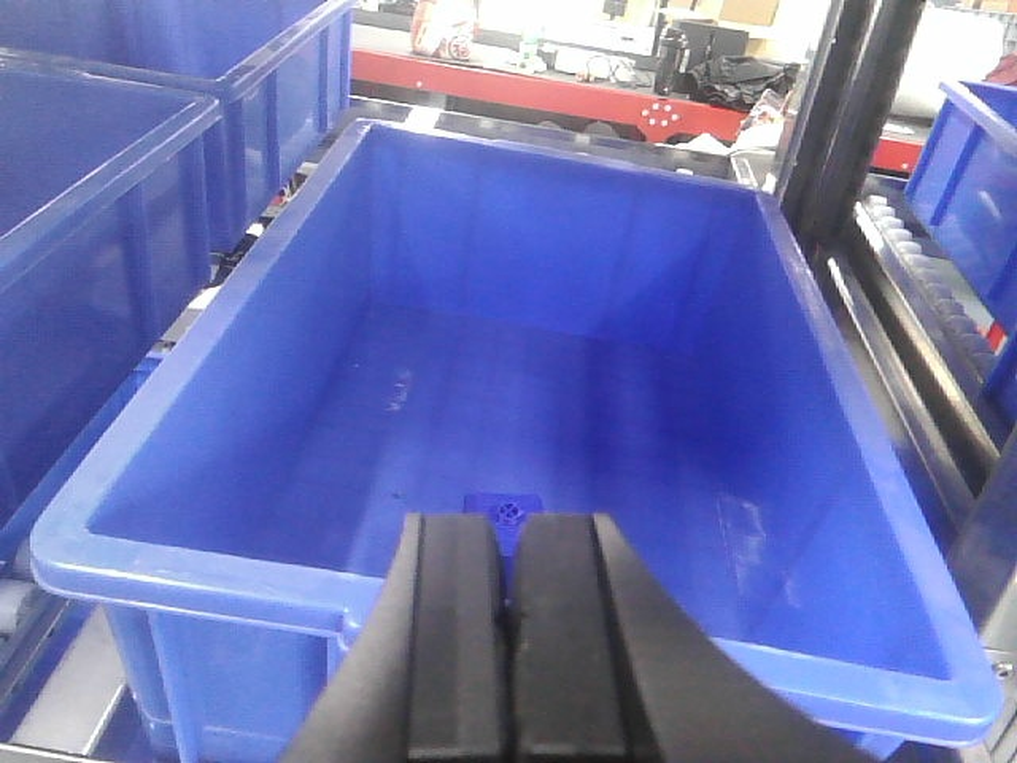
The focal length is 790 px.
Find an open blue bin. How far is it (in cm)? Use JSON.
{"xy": [205, 590], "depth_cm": 27.5}
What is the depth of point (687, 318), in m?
0.721
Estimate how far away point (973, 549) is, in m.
0.444
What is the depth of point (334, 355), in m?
0.625
